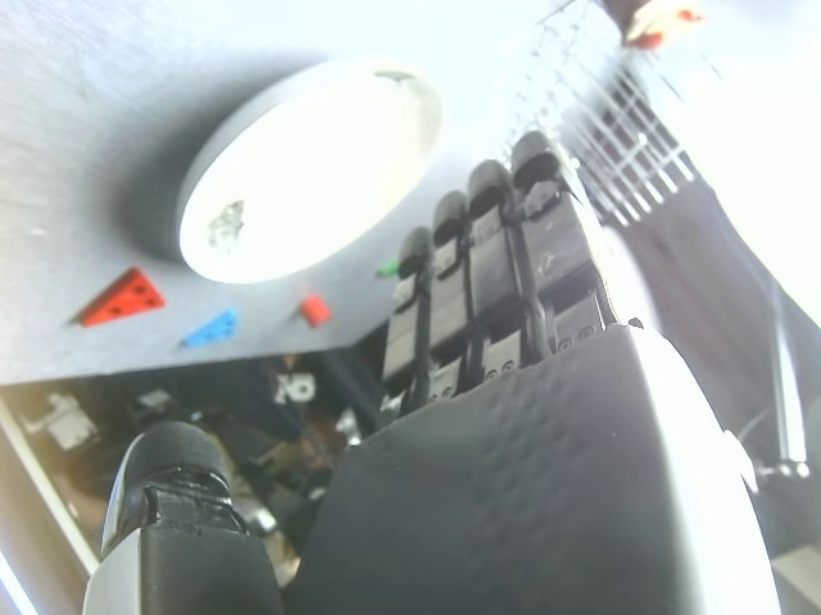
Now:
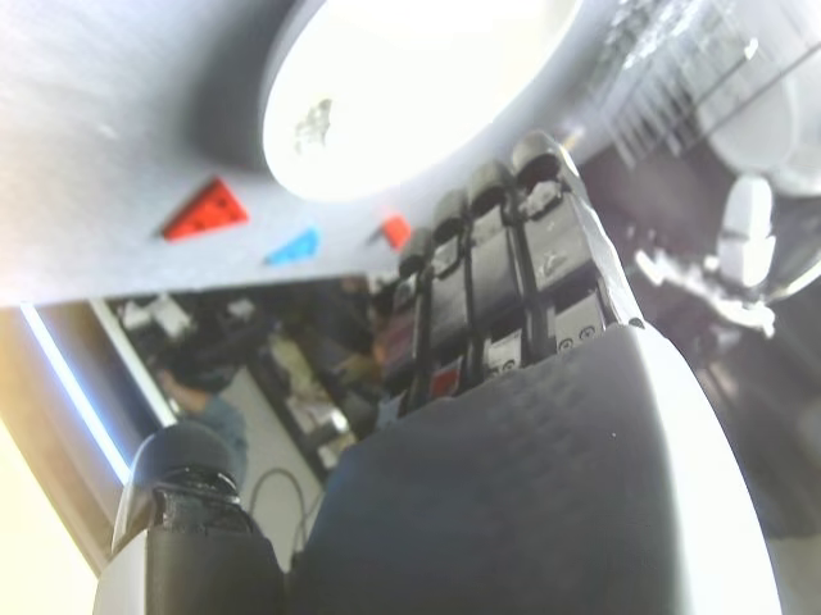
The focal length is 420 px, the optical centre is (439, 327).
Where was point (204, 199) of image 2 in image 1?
[123, 287]
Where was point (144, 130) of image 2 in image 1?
[71, 229]
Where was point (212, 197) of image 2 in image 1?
[130, 286]
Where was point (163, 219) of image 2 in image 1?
[80, 308]
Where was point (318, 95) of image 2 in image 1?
[231, 197]
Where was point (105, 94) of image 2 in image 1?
[39, 202]
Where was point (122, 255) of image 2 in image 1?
[36, 342]
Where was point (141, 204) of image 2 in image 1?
[61, 293]
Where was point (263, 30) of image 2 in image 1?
[181, 151]
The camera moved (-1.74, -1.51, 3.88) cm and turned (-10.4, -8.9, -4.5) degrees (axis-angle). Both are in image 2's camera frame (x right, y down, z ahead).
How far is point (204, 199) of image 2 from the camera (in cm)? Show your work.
Match in image 1: (123, 287)
Lens distortion: small
With the camera's turn undone = (123, 287) rotated by (10.4, 8.9, 4.5) degrees = (212, 194)
Parallax in x = 212 - 204 = 8 px, too small to triangulate
Depth ~ 23.9 cm
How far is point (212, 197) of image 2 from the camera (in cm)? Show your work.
Match in image 1: (130, 286)
Lens distortion: small
With the camera's turn undone = (130, 286) rotated by (10.4, 8.9, 4.5) degrees = (218, 194)
Parallax in x = 218 - 212 = 6 px, too small to triangulate
Depth ~ 24.0 cm
